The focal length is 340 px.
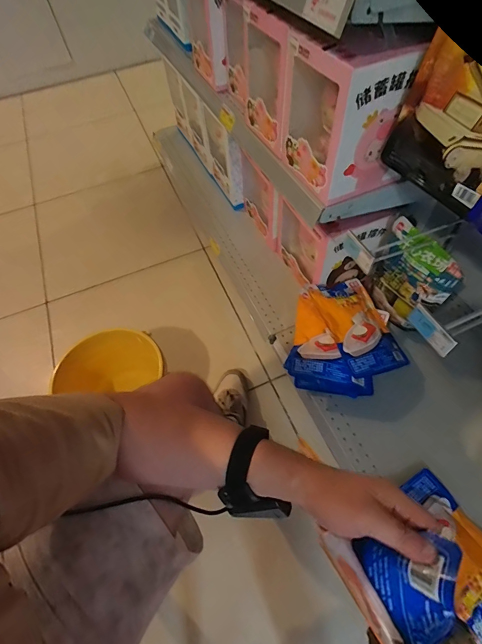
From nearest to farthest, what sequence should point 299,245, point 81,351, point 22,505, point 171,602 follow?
point 22,505
point 171,602
point 81,351
point 299,245

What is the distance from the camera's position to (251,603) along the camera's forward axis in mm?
751

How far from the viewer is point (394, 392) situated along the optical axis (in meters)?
0.838

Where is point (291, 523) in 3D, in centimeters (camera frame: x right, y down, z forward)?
(11.8, 46.7, 79.3)

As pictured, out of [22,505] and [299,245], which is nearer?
[22,505]

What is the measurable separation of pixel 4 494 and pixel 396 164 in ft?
2.144

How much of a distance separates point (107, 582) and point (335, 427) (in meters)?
0.558

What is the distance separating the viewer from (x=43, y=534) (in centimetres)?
38.0

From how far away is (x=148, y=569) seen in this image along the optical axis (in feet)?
1.371

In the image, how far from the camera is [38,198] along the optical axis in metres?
1.350

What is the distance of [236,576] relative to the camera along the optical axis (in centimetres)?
77.2

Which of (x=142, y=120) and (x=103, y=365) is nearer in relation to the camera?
(x=103, y=365)

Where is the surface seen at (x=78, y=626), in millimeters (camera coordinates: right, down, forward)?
(-177, 330, 370)

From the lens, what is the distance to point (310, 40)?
0.518 meters

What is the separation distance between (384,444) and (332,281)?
1.363 ft

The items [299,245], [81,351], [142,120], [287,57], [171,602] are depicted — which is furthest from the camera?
[142,120]

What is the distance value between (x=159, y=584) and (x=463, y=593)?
541 mm

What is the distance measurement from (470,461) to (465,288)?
0.466 metres

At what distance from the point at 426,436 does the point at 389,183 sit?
56.6 cm

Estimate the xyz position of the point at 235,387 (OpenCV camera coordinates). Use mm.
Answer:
(-16, 183, 955)

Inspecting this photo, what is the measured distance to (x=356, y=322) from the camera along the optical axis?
0.814m

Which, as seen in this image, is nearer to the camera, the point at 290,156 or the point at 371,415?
the point at 290,156

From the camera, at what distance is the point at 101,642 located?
387mm
